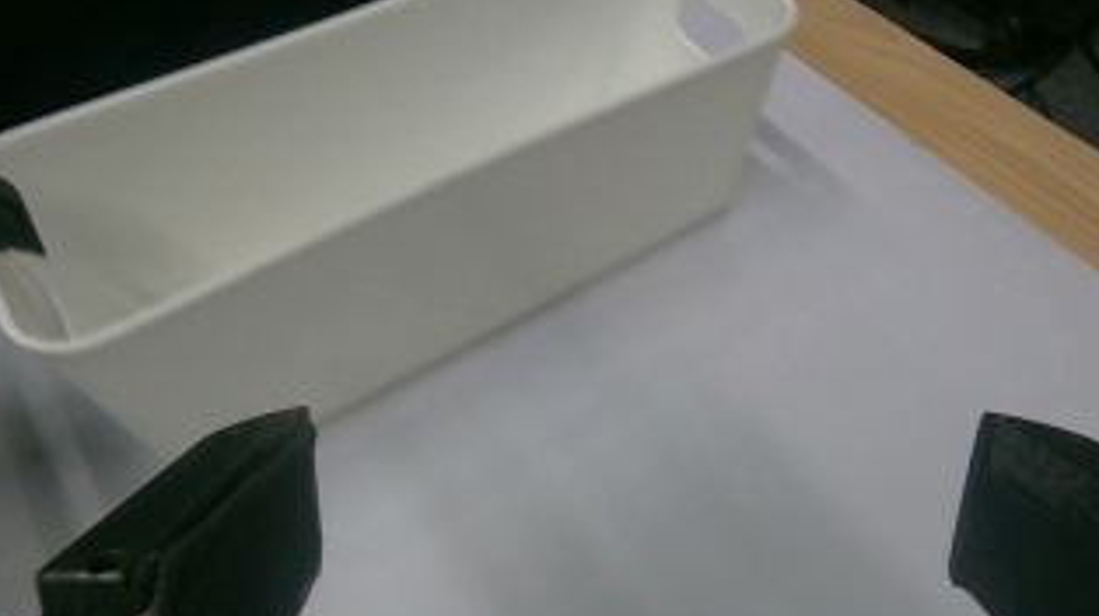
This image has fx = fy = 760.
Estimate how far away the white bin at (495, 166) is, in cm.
24.1
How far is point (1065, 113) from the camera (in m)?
1.325
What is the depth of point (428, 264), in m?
0.253
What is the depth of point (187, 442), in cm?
25.1
